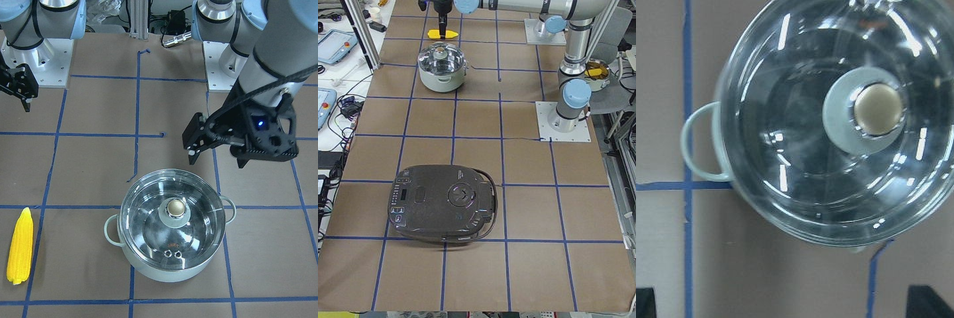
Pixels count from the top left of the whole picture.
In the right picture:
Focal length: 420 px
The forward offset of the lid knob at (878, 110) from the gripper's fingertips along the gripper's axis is 16.9 centimeters.
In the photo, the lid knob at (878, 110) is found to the right of the gripper.
